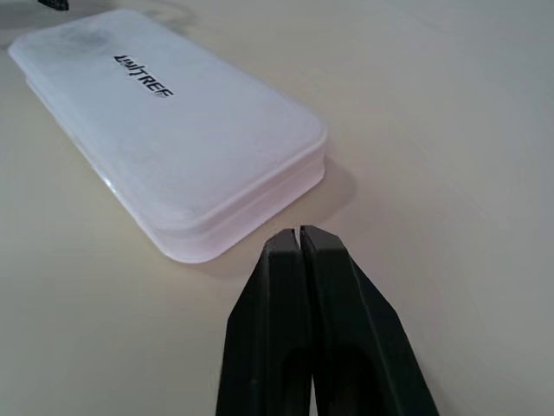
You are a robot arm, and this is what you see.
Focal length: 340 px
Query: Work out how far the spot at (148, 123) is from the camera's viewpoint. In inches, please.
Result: around 5.3 in
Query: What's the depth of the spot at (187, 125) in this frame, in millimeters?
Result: around 134 mm
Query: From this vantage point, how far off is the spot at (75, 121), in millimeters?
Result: around 140 mm
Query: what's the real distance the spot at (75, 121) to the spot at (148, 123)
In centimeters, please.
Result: around 3.3 cm
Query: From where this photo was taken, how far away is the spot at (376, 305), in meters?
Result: around 0.065 m
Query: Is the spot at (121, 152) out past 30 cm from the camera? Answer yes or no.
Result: no
